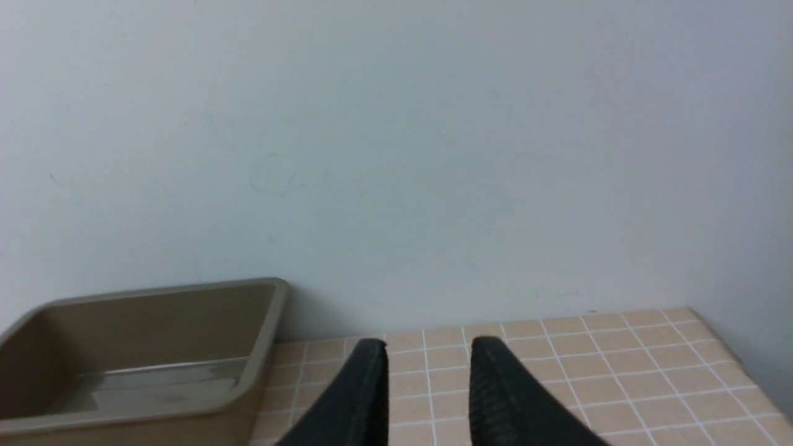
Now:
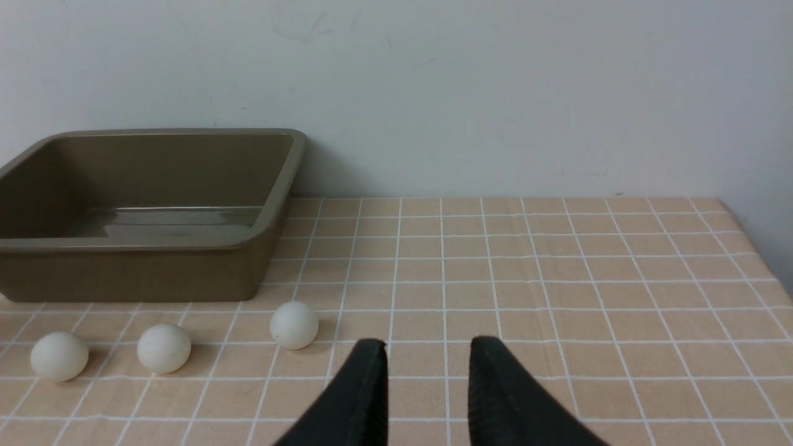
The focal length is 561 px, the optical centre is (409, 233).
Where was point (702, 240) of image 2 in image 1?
[679, 351]
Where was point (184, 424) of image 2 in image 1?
out of view
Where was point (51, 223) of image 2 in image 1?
[38, 395]
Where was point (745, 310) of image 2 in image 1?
[730, 421]
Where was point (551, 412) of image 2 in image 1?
on the gripper
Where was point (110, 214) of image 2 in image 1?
[97, 379]
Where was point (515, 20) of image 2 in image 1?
[473, 165]
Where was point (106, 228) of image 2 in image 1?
[94, 395]
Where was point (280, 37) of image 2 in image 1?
[260, 197]
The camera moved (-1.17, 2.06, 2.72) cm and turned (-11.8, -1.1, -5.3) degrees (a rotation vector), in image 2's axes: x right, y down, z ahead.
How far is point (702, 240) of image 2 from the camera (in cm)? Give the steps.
Same point in image 1: (679, 351)
Lens distortion: small
With the camera's turn undone = (679, 351) rotated by (11.8, 1.1, 5.3) degrees = (679, 259)
Shift in x = 679 − 702 = -23 px
Pixels from centre = 679 − 409 = 270 px
Depth = (focal length × move right − pixels from centre × move ahead) / shift = (561 × (-1.17) − 270 × 2.72) / (-23) = (-656.37 − 734.4) / (-23) = -1390.77 / (-23) = 60.5 cm
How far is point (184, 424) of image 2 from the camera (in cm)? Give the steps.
Same point in image 1: out of view, so can't triangulate
Depth ≈ 42.8 cm
